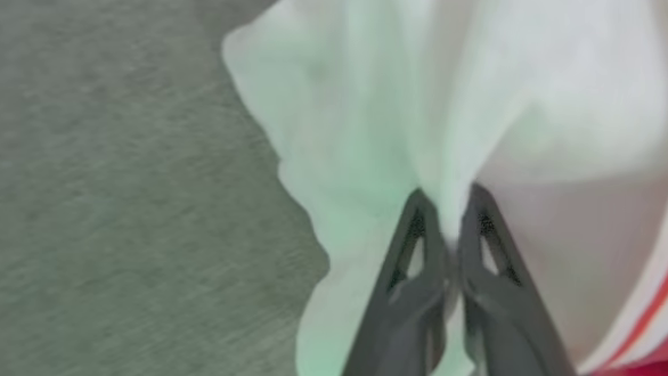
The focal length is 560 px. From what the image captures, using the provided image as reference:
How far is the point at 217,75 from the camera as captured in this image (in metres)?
0.127

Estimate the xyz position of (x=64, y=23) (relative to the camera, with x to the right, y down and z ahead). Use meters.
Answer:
(-0.054, -0.034, 0.123)

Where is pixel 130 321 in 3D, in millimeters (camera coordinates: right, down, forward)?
(-43, 28, 137)

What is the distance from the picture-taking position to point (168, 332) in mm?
138

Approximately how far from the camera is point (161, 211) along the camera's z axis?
132mm

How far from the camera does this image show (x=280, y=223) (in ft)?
0.443

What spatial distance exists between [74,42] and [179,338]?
0.223 ft

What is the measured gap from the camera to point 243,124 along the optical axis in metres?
0.130

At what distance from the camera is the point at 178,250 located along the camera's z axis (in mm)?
134

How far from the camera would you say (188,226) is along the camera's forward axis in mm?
133

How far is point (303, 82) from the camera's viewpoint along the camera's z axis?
11.9 cm

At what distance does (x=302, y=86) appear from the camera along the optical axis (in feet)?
0.390

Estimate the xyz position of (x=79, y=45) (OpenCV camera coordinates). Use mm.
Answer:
(-52, -30, 124)

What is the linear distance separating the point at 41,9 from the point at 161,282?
0.204 ft

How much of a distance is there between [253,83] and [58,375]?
75 millimetres
